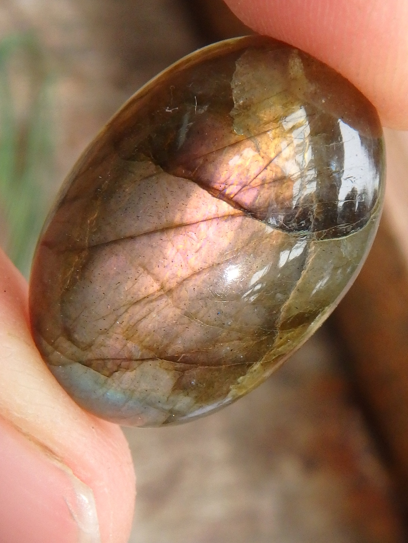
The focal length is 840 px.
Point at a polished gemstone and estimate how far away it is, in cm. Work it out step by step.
Pixel: (206, 232)
Edge pixels: (76, 400), (332, 72)
Size in pixels = √((332 − 76)² + (400 − 72)²) = 416 px
Real size ≈ 2.6 cm
Distance from the camera = focal length × real size / size in pixels = 840 × 2.6 / 416 = 5.2 cm
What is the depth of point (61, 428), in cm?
6.0
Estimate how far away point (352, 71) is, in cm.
5.5
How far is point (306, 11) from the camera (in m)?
0.06
